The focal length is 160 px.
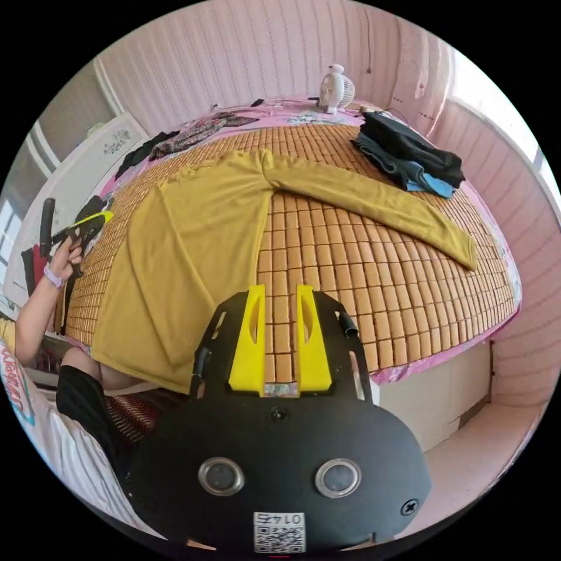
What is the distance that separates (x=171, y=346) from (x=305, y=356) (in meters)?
0.252

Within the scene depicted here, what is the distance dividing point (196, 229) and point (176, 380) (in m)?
0.281

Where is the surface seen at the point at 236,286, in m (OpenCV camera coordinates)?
(-0.067, 0.001, 0.245)

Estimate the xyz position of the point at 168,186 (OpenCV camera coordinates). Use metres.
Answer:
(-0.373, -0.326, 0.409)

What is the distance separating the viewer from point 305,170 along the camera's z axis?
32.3cm

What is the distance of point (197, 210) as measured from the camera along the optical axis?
32.1 cm

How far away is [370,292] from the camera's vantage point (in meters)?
0.217

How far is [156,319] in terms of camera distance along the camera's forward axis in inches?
9.53

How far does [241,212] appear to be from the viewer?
0.292 m

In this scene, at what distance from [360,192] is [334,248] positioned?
15.2 centimetres

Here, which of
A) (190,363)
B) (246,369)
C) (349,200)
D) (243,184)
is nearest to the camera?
(246,369)

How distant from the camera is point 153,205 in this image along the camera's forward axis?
370mm

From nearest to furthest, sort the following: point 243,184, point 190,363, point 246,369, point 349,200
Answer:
point 246,369 < point 190,363 < point 349,200 < point 243,184

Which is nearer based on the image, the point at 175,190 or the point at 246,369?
the point at 246,369

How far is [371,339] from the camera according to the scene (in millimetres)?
195

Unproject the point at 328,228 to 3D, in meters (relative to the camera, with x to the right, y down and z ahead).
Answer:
(0.082, -0.095, 0.261)

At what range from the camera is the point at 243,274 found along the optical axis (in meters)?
0.249

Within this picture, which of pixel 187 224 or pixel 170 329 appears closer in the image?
pixel 170 329

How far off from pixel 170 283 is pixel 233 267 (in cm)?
13.2

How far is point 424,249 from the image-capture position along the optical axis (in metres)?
0.226

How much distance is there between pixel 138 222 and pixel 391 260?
2.026 ft

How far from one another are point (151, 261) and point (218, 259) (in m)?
0.177
